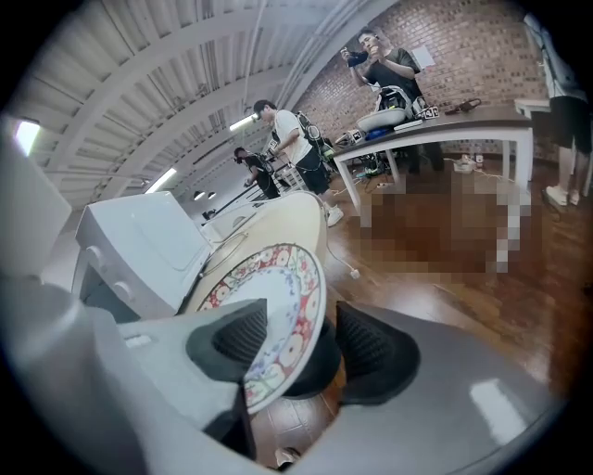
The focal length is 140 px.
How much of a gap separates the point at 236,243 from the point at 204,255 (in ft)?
0.318

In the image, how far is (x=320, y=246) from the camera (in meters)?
0.168

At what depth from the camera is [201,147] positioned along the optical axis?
3168mm

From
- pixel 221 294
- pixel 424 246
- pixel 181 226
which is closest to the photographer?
pixel 221 294

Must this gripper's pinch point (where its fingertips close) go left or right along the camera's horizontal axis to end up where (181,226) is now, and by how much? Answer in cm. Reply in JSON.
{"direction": "left", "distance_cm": 30.7}

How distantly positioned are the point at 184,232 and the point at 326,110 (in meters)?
3.670

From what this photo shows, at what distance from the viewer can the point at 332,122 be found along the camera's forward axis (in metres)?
2.666

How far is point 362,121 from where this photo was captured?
68.7 cm

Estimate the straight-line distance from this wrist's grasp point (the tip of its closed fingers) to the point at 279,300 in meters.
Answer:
0.020

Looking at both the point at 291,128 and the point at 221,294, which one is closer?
the point at 221,294

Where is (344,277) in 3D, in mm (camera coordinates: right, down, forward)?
(311, 300, 958)

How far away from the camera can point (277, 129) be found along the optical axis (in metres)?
1.191

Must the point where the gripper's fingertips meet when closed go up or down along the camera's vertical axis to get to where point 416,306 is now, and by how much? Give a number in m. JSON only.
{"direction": "down", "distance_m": 0.304}

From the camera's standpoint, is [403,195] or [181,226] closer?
[181,226]

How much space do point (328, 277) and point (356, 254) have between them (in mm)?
287

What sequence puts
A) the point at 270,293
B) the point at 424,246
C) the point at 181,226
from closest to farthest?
the point at 270,293, the point at 181,226, the point at 424,246

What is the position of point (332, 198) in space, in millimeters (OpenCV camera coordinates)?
(532, -639, 2300)

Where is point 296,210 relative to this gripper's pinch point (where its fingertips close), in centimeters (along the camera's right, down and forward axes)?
(-0.4, -11.2, 21.0)

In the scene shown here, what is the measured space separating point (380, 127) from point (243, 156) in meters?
2.101

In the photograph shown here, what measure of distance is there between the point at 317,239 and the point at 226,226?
0.446m

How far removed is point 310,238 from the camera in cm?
18.1

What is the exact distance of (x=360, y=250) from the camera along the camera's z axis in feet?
3.533

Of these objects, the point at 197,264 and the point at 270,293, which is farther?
the point at 197,264

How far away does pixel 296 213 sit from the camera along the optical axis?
297 millimetres

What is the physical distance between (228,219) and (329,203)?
187.8 centimetres

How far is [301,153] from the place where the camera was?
50.05 inches

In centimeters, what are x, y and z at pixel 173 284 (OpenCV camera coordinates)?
(-23.0, 8.8, 19.6)
